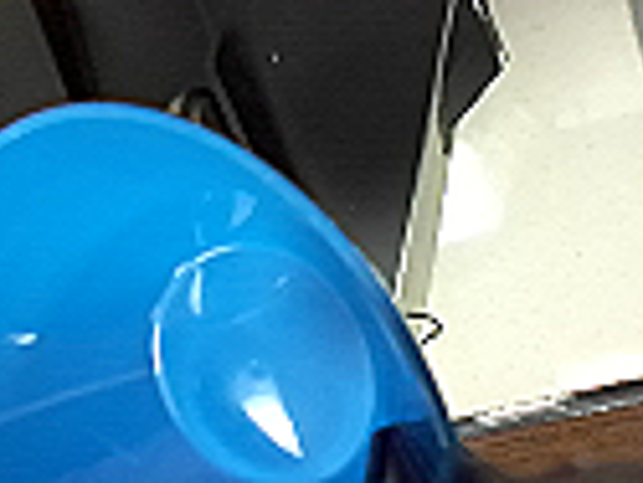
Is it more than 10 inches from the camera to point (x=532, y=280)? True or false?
true
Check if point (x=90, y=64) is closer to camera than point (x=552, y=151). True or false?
true
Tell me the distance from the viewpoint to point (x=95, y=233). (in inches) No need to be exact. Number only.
6
